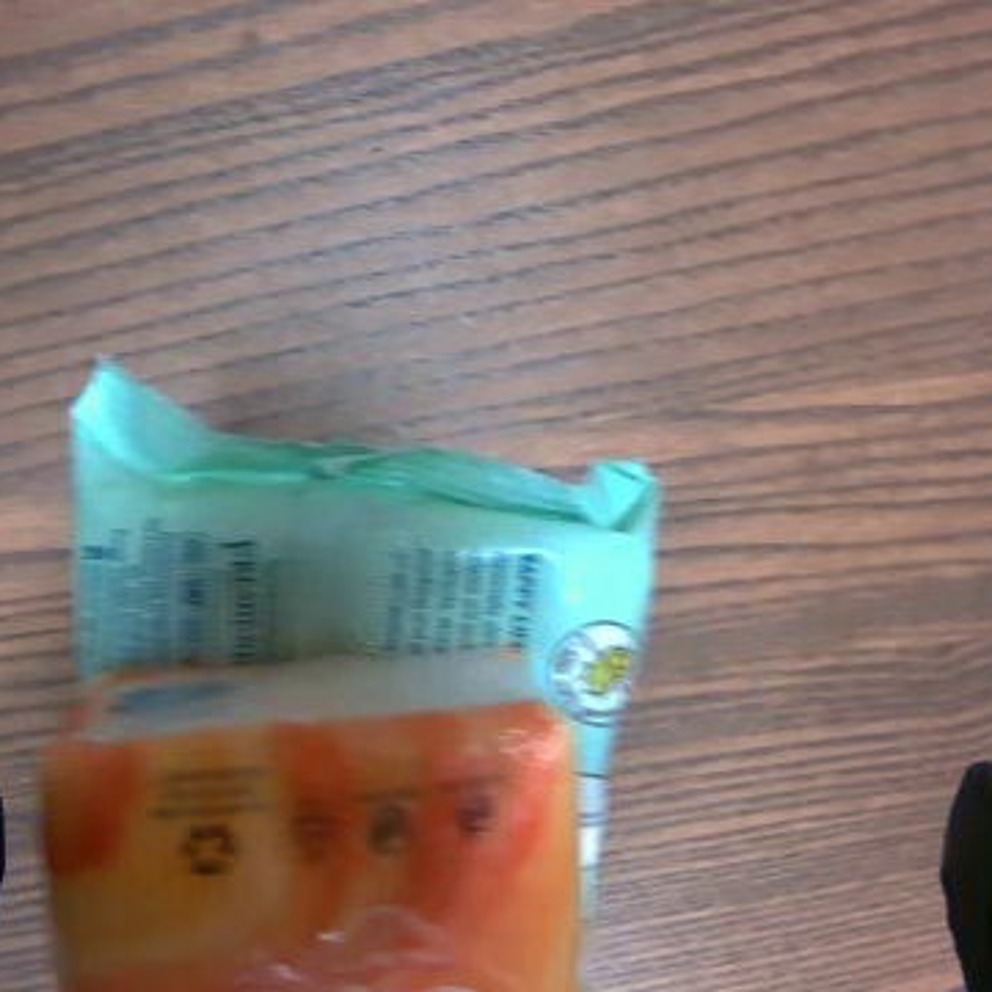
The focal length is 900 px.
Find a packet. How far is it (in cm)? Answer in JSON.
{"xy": [268, 549], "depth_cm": 10.7}
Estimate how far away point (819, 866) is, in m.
0.238
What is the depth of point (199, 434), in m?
0.112
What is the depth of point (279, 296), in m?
0.213
